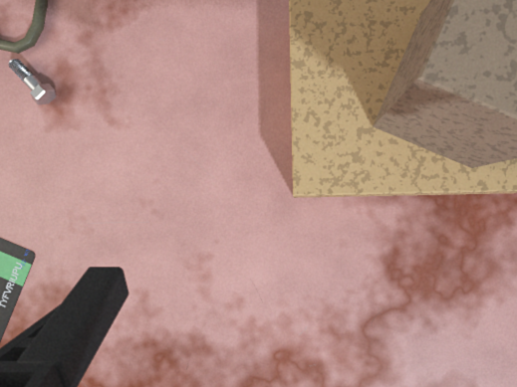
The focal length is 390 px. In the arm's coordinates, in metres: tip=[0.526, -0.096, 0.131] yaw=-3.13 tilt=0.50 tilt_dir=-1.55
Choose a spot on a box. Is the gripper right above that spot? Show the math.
Box: pixel (353, 90)
Going straight down, the gripper lands at: (312, 238)
Gap right in the image ≈ 0.021 m
Gap up in the image ≈ 0.080 m
Image right, in the arm's axes = (cos(yaw), sin(yaw)) = (cos(-3.13), sin(-3.13)) = (-1.000, -0.012)
Image up, in the arm's axes = (-sin(yaw), cos(yaw)) = (0.012, -1.000)
Move = gap right × image right + gap up × image up = 0.021 × (-1.000, -0.012) + 0.080 × (0.012, -1.000) = (-0.020, -0.080) m
Target = tip + move = (0.526, -0.096) + (-0.020, -0.080) = (0.506, -0.176) m
Distance to move = √((-0.020)² + (-0.080)²) = 0.082 m
Lined up (within 0.02 m)? 0.082 ≥ 0.02, so no
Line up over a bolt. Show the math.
Bolt: pixel (33, 83)
Going straight down, the gripper lands at: (312, 238)
Gap right in the image ≈ -0.172 m
Gap up in the image ≈ 0.098 m
Image right, in the arm's axes = (cos(yaw), sin(yaw)) = (cos(-3.13), sin(-3.13)) = (-1.000, -0.012)
Image up, in the arm's axes = (-sin(yaw), cos(yaw)) = (0.012, -1.000)
Move = gap right × image right + gap up × image up = -0.172 × (-1.000, -0.012) + 0.098 × (0.012, -1.000) = (0.173, -0.096) m
Target = tip + move = (0.526, -0.096) + (0.173, -0.096) = (0.699, -0.192) m
Distance to move = √(0.173² + (-0.096)²) = 0.198 m
Already lined up (within 0.02 m)? 0.198 ≥ 0.02, so no
